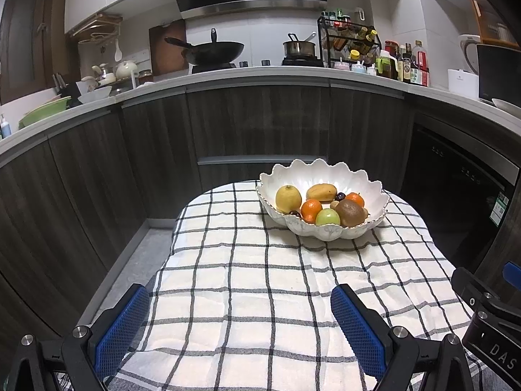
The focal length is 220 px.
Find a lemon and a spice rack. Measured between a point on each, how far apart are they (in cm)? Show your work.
Lemon: at (289, 199), depth ≈ 42.8 cm
Spice rack: at (329, 53), depth ≈ 87.2 cm
Gap across the image ≈ 96.0 cm
Depth gap = 87.2 - 42.8 = 44.4 cm
Total distance = sqrt(gap across the image^2 + depth gap^2) = sqrt(96.0^2 + 44.4^2) = 105.8 cm
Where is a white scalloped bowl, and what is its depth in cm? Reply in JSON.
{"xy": [303, 175], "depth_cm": 54.5}
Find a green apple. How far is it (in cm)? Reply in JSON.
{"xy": [327, 216], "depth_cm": 38.5}
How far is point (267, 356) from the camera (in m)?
0.232
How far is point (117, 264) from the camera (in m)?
0.968
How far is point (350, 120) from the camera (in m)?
0.773
